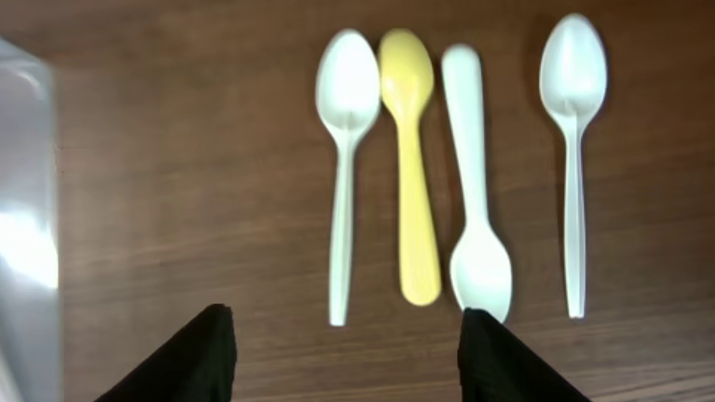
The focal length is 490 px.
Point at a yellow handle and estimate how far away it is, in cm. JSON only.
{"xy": [417, 235], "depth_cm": 27.1}
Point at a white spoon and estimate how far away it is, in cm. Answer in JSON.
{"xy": [574, 78], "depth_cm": 27.0}
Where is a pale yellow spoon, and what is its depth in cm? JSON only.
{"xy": [404, 57], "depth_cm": 27.9}
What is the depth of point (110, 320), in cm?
28.3
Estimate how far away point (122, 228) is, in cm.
28.9
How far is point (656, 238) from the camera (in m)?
0.270
